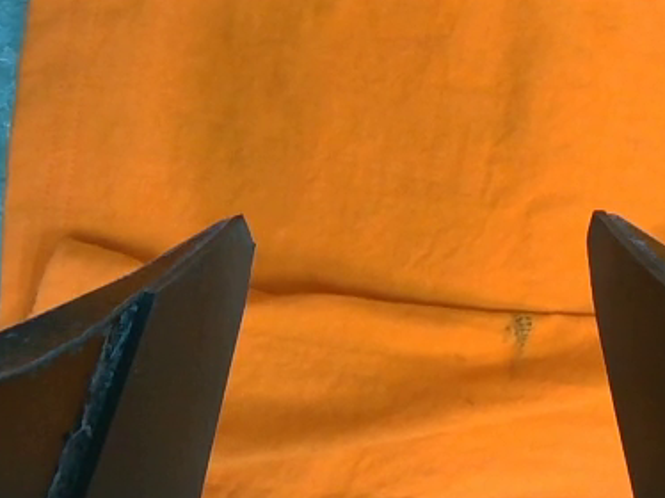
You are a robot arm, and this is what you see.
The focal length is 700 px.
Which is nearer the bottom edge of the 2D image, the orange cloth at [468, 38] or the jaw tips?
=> The jaw tips.
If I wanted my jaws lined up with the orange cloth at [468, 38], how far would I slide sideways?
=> Right 0.8 in.
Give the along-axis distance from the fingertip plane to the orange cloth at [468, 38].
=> 5.1 in.
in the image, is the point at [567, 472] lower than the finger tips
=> Yes.
